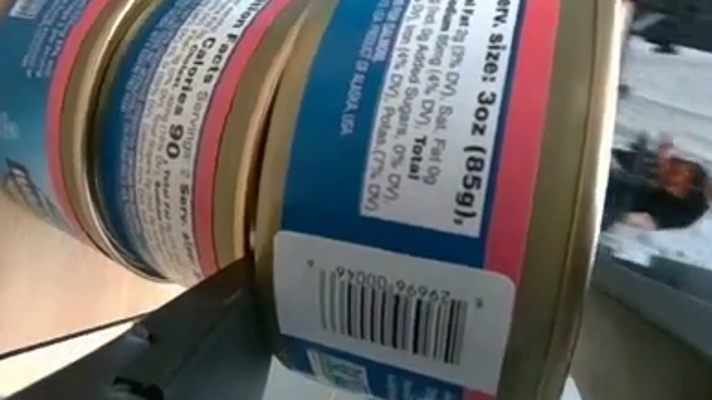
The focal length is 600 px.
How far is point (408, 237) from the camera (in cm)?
8.7
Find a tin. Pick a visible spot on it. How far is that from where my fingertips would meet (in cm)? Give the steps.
Where the fingertips would meet: pixel (406, 278), depth ≈ 10.9 cm
Tin: pixel (433, 169), depth ≈ 8.5 cm
Forward = object depth - fingertip depth = 8.5 - 10.9 = -2.4 cm
Right of the fingertips ≈ 0.2 cm
Down from the fingertips ≈ -2.0 cm
Straight-line distance = √(forward² + right² + down²) = √((-2.4)² + 0.2² + (-2.0)²) = 3.1 cm
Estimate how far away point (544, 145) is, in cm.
8.2
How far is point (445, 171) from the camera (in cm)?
8.5
